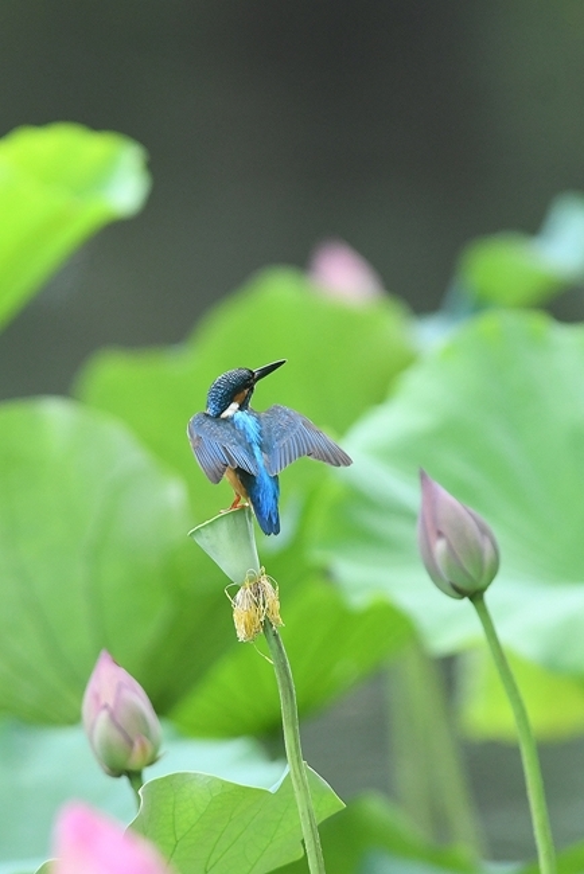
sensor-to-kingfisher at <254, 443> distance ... 1.32 m
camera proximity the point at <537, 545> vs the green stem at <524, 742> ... The green stem at <524, 742>
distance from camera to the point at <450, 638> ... 2.02 m
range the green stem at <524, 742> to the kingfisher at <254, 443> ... 0.34 m
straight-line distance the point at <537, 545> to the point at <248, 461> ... 0.92 m
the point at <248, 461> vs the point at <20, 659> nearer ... The point at <248, 461>
